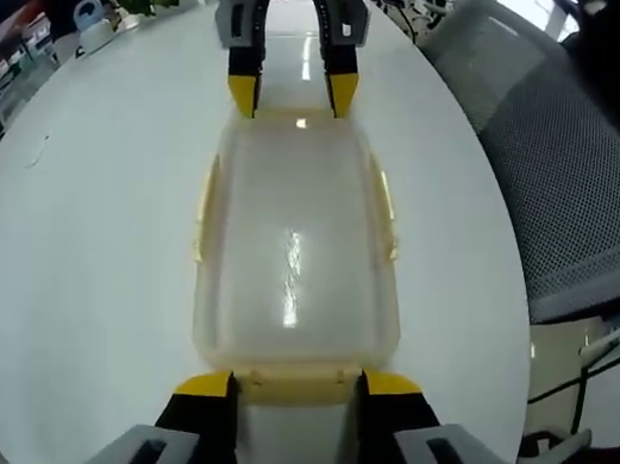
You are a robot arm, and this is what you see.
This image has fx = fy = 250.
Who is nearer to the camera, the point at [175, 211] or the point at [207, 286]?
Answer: the point at [207, 286]
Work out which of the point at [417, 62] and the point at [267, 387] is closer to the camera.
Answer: the point at [267, 387]
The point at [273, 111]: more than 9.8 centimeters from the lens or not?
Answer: yes
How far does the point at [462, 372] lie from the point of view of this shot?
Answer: approximately 11.4 centimeters
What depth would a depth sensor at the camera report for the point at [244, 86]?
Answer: approximately 15.8 centimeters
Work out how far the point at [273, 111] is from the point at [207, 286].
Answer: approximately 15.0 centimeters
